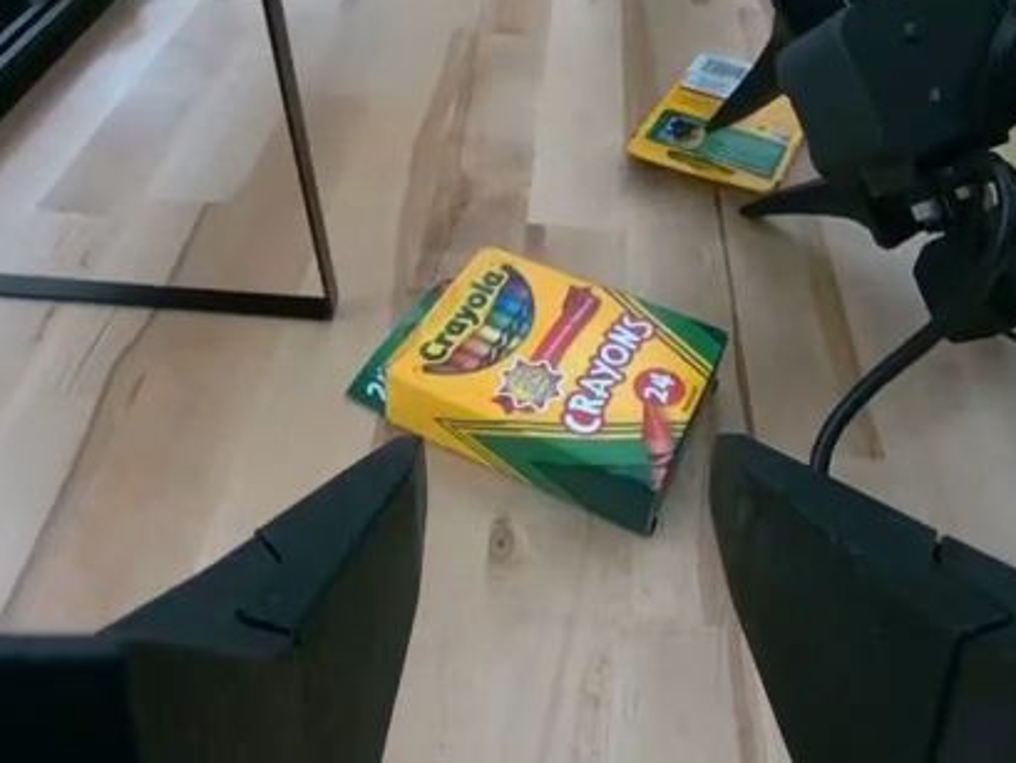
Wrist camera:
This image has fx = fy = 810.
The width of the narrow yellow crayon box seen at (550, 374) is 10 centimeters.
